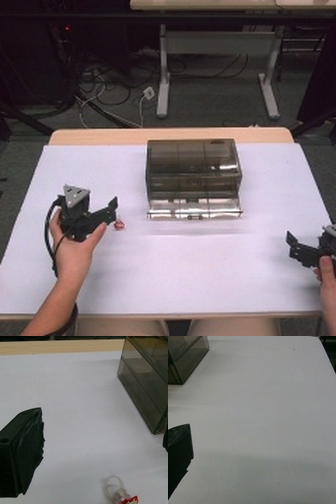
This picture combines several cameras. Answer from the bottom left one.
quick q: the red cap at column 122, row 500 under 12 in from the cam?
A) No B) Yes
B
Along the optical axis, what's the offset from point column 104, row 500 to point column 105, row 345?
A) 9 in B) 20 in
A
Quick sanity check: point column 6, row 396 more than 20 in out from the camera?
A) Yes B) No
B
